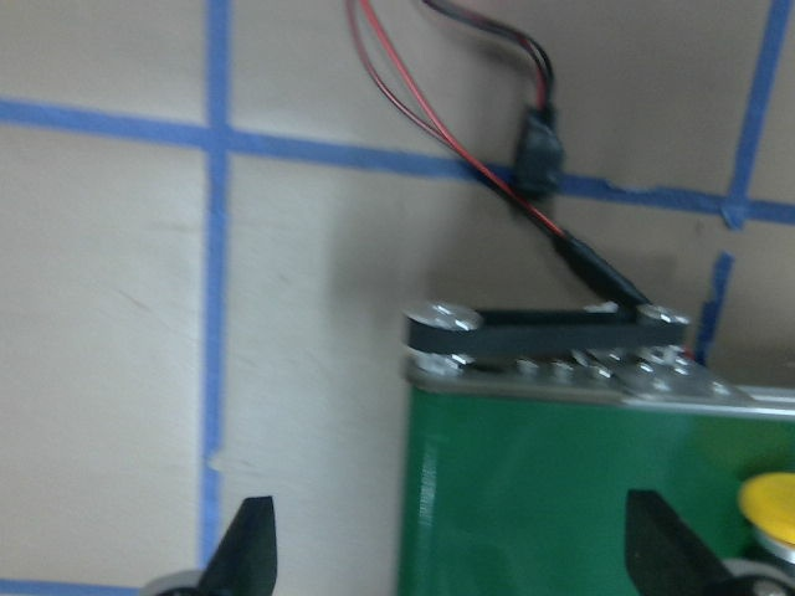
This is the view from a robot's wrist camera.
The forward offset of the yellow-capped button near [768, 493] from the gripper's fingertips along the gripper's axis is 7.2 cm.
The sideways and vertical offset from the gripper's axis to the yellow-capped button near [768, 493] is 13.7 cm right and 3.0 cm down.
